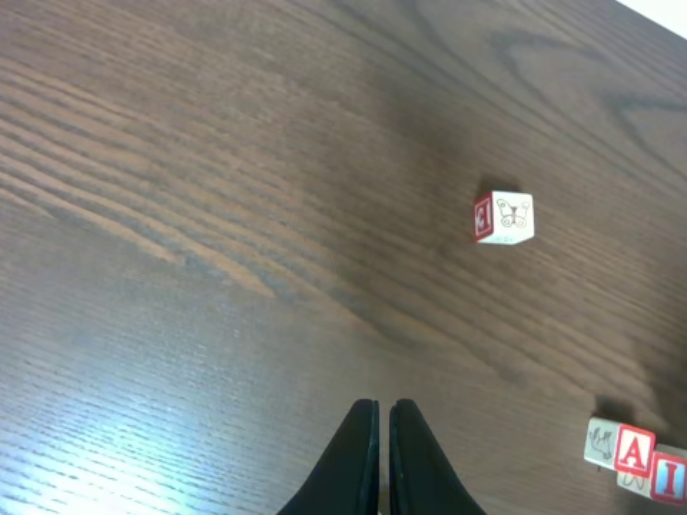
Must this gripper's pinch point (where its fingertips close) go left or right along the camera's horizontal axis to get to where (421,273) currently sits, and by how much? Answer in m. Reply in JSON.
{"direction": "right", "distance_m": 0.047}

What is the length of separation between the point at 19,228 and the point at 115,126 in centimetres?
8.0

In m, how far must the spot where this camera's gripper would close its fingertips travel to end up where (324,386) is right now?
0.205

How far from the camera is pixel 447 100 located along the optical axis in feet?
1.132

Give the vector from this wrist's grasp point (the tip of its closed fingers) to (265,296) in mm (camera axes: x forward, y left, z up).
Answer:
(202, 55, 9)

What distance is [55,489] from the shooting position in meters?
0.260

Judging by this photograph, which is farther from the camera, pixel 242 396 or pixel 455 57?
pixel 455 57

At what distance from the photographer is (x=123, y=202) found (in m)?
0.292

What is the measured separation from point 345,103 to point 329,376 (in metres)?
0.188

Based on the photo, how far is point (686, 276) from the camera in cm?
35.6

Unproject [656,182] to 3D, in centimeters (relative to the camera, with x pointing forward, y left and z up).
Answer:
(36.8, -26.3, 6.3)

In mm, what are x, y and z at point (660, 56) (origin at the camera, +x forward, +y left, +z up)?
(393, -285, 182)

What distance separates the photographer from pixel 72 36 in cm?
30.5

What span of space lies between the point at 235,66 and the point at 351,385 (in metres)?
0.226

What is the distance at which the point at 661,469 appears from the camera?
0.291 metres

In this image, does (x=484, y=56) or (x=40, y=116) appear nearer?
(x=40, y=116)

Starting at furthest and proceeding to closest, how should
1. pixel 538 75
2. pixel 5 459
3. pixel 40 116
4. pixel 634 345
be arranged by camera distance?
pixel 538 75
pixel 634 345
pixel 40 116
pixel 5 459

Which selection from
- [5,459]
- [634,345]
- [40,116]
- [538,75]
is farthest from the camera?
[538,75]

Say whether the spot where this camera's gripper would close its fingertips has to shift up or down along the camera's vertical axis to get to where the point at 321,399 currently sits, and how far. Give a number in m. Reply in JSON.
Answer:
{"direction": "down", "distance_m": 0.055}

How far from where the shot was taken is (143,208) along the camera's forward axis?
0.293m

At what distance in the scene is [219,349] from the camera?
0.286 m

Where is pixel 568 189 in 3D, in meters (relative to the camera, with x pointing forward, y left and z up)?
(0.351, -0.177, 0.053)

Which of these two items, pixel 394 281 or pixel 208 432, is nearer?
pixel 208 432

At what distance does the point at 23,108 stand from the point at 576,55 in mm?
404

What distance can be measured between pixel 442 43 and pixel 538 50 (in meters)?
0.085

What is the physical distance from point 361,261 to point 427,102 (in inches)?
5.18

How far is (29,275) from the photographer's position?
27.6cm
